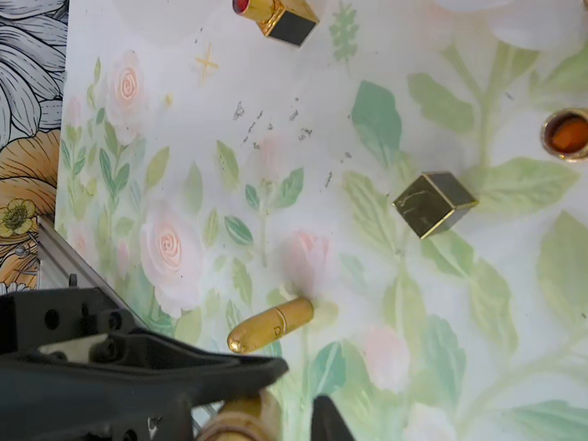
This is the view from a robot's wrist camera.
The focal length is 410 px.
Distance of the point at (x=122, y=233) from the lens? Write numbers in words. -> forty-seven centimetres
Tell me the distance from the viewpoint to the point at (x=74, y=144). Write numbers in words. -> fifty-three centimetres
How far is the point at (x=75, y=273) from the point at (x=332, y=270)? Write numbers in words. -> forty-two centimetres
Is distance camera to the point at (x=201, y=201) smaller than 87 centimetres? -> yep
